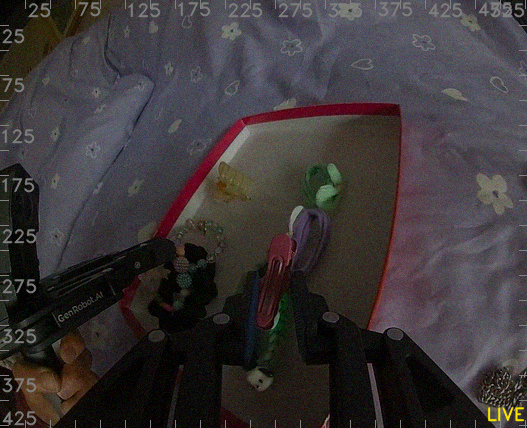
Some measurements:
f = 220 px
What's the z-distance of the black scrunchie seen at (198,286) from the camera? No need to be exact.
The black scrunchie seen at (198,286) sits about 6 inches away.
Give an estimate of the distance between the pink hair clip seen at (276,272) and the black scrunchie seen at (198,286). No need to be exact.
The distance is about 3 inches.
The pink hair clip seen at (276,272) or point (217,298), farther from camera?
Point (217,298), it's more distant.
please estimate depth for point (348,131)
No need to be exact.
Roughly 8 inches from the viewpoint.
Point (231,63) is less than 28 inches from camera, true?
Yes
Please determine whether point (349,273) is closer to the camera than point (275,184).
Yes
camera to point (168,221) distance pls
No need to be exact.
Looks like 8 inches.
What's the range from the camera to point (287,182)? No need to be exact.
That's 7 inches.
